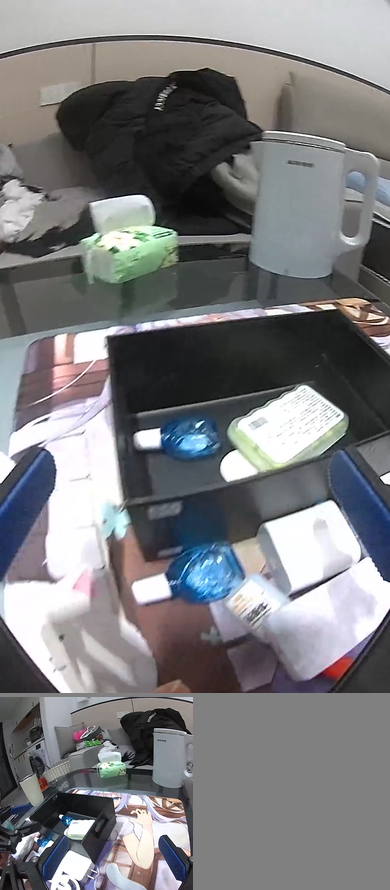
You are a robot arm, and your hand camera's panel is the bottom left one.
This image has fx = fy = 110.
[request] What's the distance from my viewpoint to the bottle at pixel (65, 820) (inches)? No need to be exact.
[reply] 11 in
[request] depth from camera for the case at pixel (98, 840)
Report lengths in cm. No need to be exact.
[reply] 18 cm
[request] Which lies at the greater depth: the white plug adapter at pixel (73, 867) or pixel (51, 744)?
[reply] Pixel (51, 744)
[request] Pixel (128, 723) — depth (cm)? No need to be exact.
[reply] 101 cm
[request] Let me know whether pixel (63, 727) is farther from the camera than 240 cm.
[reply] No
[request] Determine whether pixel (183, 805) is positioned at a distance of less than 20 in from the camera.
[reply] Yes
